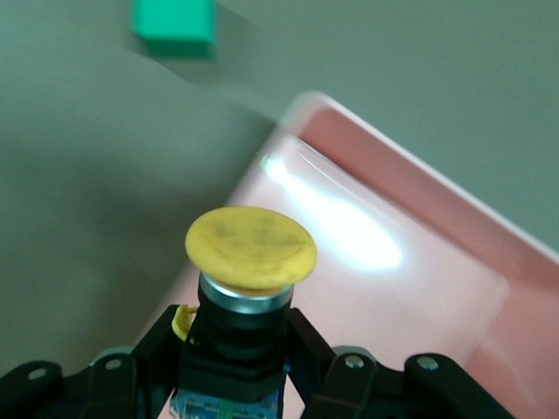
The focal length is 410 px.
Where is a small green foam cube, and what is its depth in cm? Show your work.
Location: (174, 11)
Opposite edges: (133, 10), (214, 10)
Size in pixels = 214 - 133 = 81 px
True size ~ 5.4 cm
Depth = focal length * true size / size in pixels = 410 * 5.4 / 81 = 27.3 cm
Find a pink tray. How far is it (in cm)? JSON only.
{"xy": [423, 271], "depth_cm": 33.0}
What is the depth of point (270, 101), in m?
0.33
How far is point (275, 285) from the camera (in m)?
0.11
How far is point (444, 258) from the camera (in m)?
0.33
